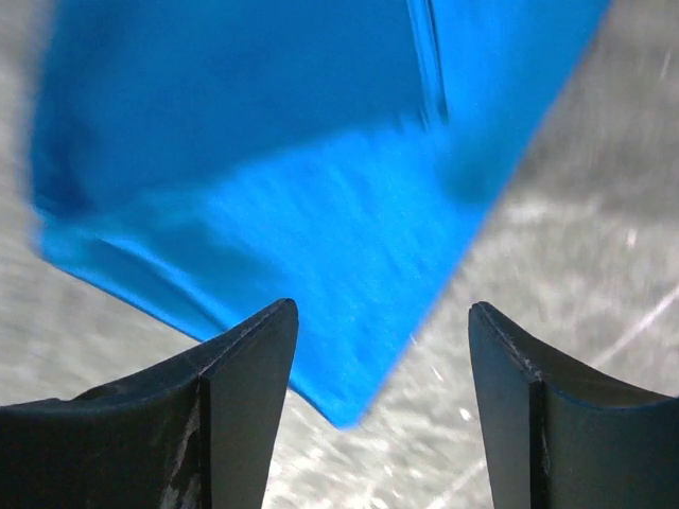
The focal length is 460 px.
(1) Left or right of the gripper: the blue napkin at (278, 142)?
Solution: left
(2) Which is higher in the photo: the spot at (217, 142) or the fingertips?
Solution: the spot at (217, 142)
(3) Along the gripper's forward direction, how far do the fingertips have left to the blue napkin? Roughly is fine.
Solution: 4 inches
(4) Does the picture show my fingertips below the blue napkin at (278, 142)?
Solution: yes
